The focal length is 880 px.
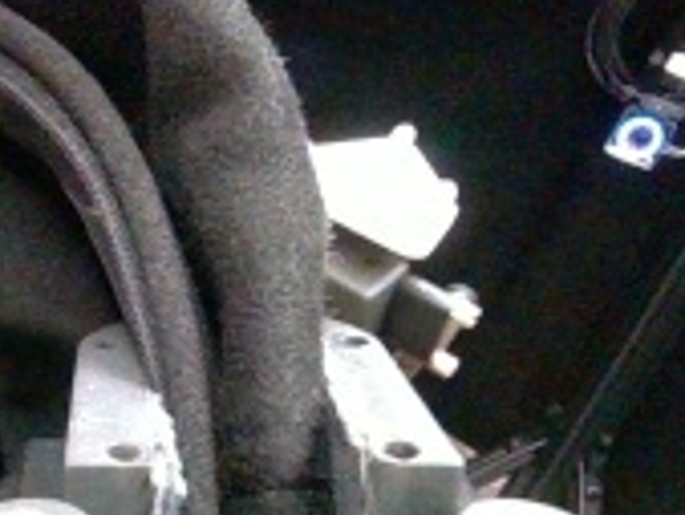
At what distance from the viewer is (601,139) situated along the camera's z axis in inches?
55.80

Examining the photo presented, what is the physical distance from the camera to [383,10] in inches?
49.89

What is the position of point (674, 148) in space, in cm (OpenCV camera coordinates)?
(46.4, -15.3, 142.0)

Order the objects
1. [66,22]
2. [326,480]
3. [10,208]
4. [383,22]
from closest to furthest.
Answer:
[326,480] → [66,22] → [10,208] → [383,22]

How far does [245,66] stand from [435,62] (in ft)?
4.10

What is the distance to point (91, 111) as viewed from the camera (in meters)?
0.10

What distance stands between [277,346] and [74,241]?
2.32 inches

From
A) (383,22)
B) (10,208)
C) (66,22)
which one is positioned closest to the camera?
(66,22)

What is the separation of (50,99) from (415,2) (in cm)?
122.0

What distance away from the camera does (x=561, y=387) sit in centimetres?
160.0

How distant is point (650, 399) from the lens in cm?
152.2

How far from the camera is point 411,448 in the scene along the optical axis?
8.4 cm

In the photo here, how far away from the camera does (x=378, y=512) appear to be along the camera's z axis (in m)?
0.08

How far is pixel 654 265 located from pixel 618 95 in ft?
0.88

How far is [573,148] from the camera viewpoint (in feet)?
4.65

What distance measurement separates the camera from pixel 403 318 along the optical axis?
10.29 inches

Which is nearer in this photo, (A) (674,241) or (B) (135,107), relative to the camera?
(B) (135,107)

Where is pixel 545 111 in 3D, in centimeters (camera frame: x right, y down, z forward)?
(27.9, -20.6, 138.1)

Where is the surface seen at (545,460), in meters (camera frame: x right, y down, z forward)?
(0.341, 0.354, 1.609)

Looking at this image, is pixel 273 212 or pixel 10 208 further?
pixel 10 208

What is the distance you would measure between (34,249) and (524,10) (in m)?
1.25

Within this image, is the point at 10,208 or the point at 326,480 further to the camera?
the point at 10,208
